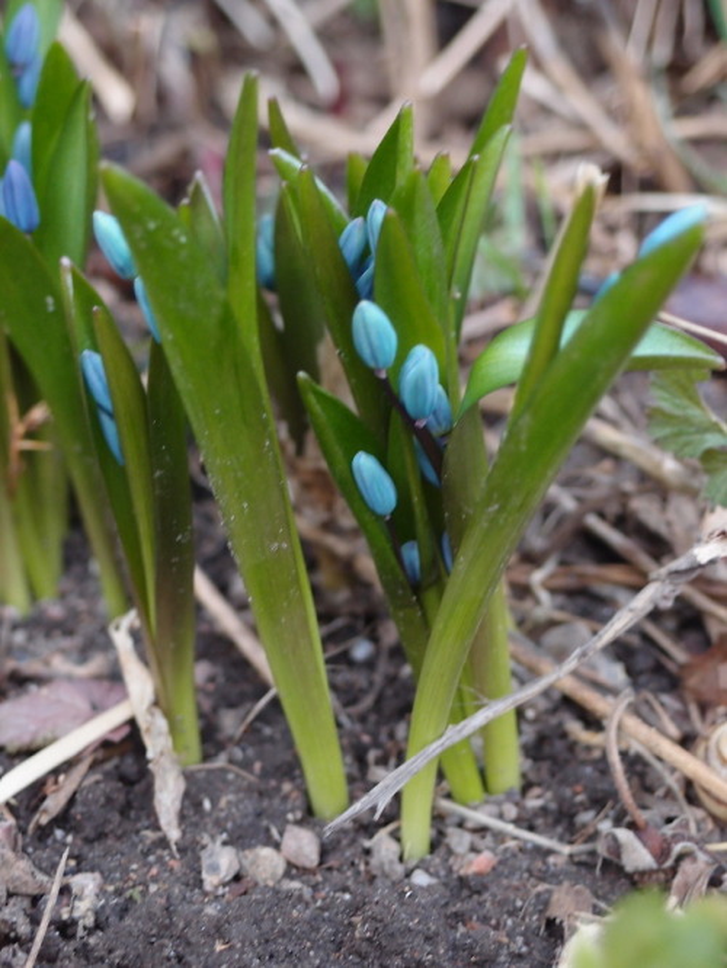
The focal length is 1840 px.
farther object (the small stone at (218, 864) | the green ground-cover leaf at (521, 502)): The small stone
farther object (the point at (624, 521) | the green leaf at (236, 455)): The point at (624, 521)
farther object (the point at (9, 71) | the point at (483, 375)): The point at (9, 71)
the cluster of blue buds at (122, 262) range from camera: 28.7 cm
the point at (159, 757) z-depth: 31.8 cm
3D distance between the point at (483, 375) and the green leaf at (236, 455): 3.8 cm
